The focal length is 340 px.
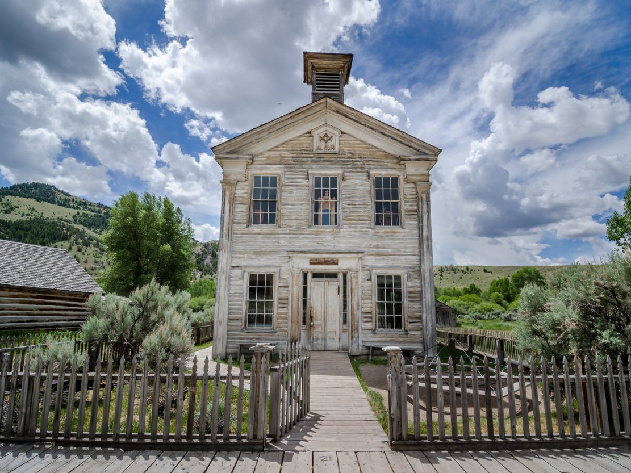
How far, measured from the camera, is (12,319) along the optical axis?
1804cm

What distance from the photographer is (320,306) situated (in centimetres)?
1202

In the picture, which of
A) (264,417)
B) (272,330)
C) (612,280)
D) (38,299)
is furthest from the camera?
(38,299)

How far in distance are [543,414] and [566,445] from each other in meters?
2.64

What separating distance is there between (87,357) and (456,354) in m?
13.4

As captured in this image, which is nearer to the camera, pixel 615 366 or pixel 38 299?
pixel 615 366

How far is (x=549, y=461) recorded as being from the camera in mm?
4277

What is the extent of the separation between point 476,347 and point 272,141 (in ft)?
42.0

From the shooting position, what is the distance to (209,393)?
755cm

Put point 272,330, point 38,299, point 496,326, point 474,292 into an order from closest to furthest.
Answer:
point 272,330 < point 38,299 < point 496,326 < point 474,292

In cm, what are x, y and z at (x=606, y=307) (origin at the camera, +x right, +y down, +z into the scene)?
(497, 121, 575)

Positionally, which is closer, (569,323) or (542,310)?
(569,323)

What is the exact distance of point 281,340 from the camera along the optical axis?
38.3ft

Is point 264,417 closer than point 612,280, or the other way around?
point 264,417

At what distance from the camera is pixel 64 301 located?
21.3 metres

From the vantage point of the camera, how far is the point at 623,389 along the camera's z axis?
479 cm

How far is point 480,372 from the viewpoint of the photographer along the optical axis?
35.6ft

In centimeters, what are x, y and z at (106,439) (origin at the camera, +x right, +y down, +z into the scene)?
(-280, 272, 466)

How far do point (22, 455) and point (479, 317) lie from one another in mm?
50266

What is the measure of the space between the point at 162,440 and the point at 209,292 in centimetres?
3951

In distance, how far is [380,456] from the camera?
14.5 feet

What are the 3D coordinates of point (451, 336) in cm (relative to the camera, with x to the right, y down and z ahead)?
(654, 478, 1629)

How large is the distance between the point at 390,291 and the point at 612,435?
24.2 feet
